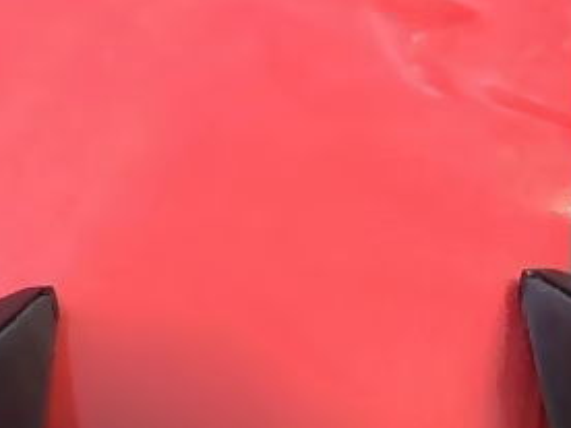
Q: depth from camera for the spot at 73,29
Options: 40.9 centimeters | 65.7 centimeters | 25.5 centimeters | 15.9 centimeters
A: 15.9 centimeters
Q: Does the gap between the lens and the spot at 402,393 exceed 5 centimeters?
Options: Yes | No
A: Yes
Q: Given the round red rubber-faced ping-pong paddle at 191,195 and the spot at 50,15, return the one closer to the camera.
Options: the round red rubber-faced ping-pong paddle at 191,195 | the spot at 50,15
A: the round red rubber-faced ping-pong paddle at 191,195
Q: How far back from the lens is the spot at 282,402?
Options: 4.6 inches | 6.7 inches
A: 4.6 inches
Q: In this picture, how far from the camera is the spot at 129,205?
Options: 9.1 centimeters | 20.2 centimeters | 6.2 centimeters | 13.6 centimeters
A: 13.6 centimeters
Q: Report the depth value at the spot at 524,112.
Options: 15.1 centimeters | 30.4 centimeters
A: 15.1 centimeters
